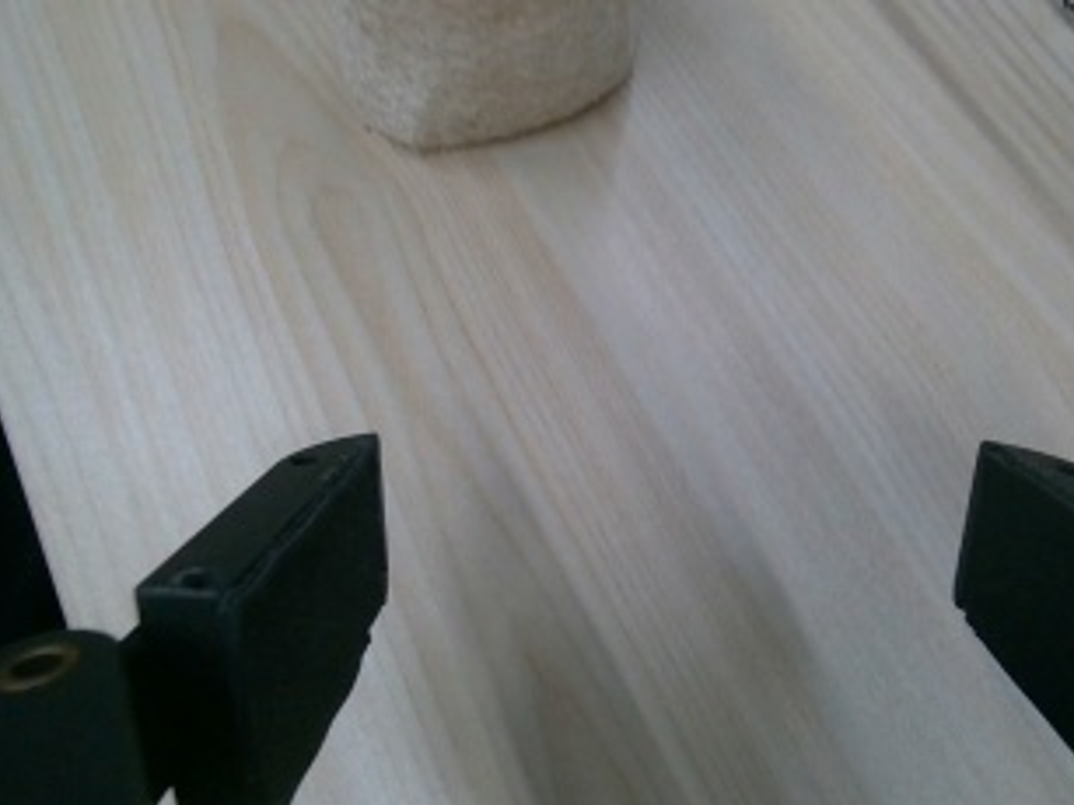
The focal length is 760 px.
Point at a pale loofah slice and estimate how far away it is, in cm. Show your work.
Position in the image: (470, 68)
Edge pixels: (351, 75), (624, 75)
Size in pixels = 624 - 351 = 273 px
Real size ~ 5.6 cm
Distance = focal length * real size / size in pixels = 760 * 5.6 / 273 = 15.6 cm
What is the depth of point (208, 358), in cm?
14.5
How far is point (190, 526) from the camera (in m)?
0.135
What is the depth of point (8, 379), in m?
0.142
